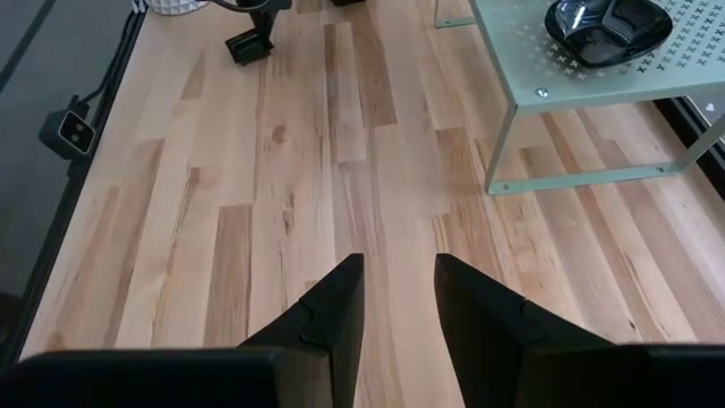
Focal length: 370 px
Find the distance between the point at x=605, y=215 and the point at x=25, y=132.
a. 0.20 m
b. 0.66 m
c. 0.36 m
Answer: b.
Compare the depth of the point at x=131, y=188 and the point at x=270, y=338. Which is farther?
a. the point at x=270, y=338
b. the point at x=131, y=188
Answer: b.
How far away does the point at x=275, y=280 sit from the point where this was shot?
a. 0.37 m
b. 0.23 m
c. 0.08 m
d. 0.14 m
Answer: a.
Estimate how far the point at x=131, y=188 lies from the point at x=398, y=105 in the physical scene.
a. 0.19 m
b. 0.34 m
c. 0.10 m
Answer: b.
How far is the point at x=270, y=338 away from the point at x=275, y=280?
a. 0.48 m
b. 0.22 m
c. 0.32 m
Answer: c.
How far away from the viewer does the point at x=25, y=132 sit?
a. 0.78 m
b. 0.43 m
Answer: b.
What's the depth of the point at x=398, y=105 in this frame?
a. 0.48 m
b. 0.80 m
c. 0.29 m
d. 1.33 m
Answer: a.
what depth is the point at x=605, y=215 at
a. 0.38 m
b. 0.80 m
c. 1.67 m
Answer: a.
